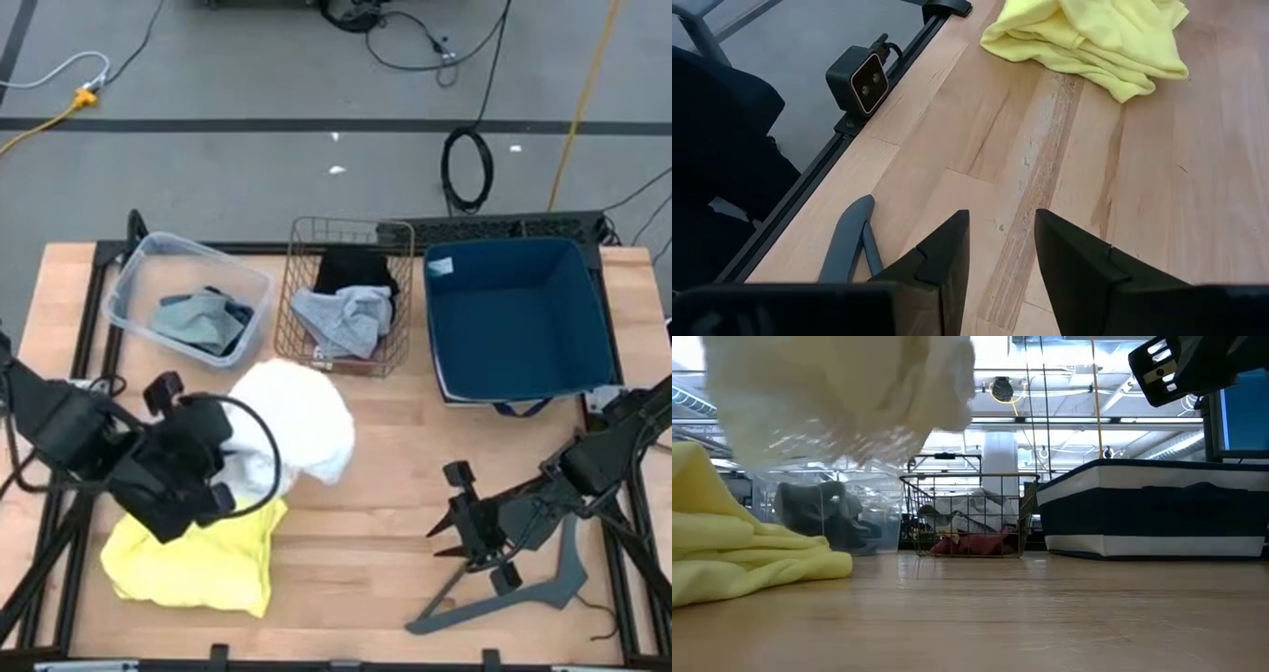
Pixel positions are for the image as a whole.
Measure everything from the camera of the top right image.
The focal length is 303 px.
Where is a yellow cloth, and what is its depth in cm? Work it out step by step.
Pixel: (1092, 37)
Edges: (987, 51), (1177, 51)
Size in the image = 1177 - 987 = 190 px
True size ~ 20.5 cm
Distance = focal length * true size / size in the image = 303 * 20.5 / 190 = 32.7 cm
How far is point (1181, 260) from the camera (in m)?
0.23
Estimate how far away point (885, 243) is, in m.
0.23
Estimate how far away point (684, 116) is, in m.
0.48
